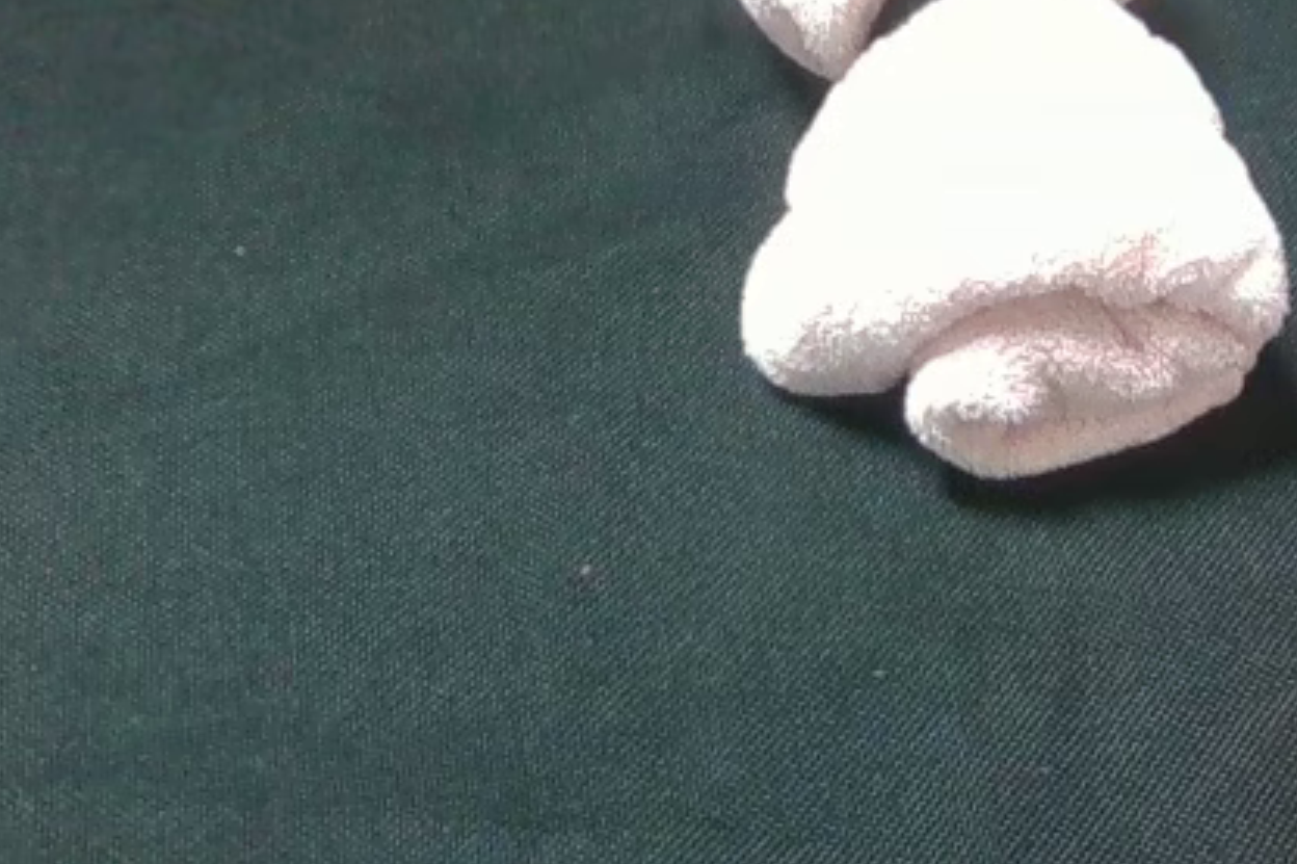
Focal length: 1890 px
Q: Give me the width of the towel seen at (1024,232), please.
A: Edge to edge, the towel seen at (1024,232) spans 10.6 cm.
